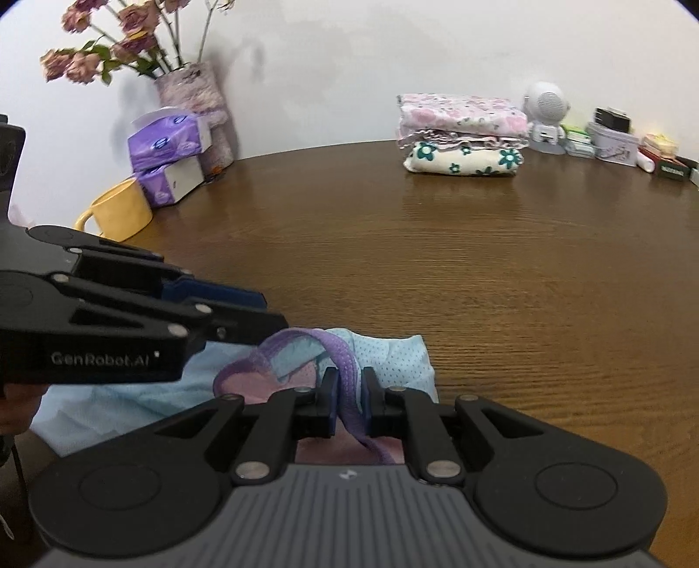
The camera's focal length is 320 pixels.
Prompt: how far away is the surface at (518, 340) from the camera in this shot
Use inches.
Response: That's 7.4 inches.

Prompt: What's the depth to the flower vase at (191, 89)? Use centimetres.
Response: That's 47.7 centimetres.

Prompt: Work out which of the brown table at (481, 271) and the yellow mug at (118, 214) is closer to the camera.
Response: Pretty sure it's the brown table.

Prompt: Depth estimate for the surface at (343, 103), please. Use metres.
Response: It's roughly 0.564 metres from the lens.

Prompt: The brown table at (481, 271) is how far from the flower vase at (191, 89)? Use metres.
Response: Around 0.598 metres.

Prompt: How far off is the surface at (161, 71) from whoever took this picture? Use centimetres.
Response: It's 45.4 centimetres away.

